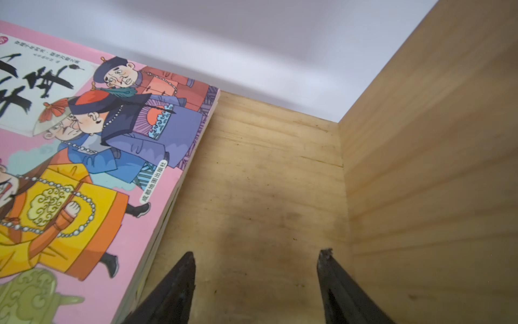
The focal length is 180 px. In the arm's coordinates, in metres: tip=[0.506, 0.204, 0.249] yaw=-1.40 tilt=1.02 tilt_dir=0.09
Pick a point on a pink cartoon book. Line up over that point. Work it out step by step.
Pink cartoon book: pixel (105, 120)
Going straight down, the gripper lands at: (249, 265)
Error right in the picture ~ -0.112 m
Error up in the picture ~ 0.086 m
Picture right, in the arm's axes = (cos(yaw), sin(yaw)) = (cos(-1.40), sin(-1.40)) = (0.170, -0.985)
Picture up, in the arm's axes = (-sin(yaw), cos(yaw)) = (0.985, 0.170)
Move = error right * picture right + error up * picture up = -0.112 * (0.170, -0.985) + 0.086 * (0.985, 0.170) = (0.066, 0.125) m
Goal = tip + move = (0.506, 0.204) + (0.066, 0.125) = (0.572, 0.329) m
Distance to move = sqrt(0.066**2 + 0.125**2) = 0.141 m
Already lined up (within 0.02 m)? 0.141 >= 0.02, so no
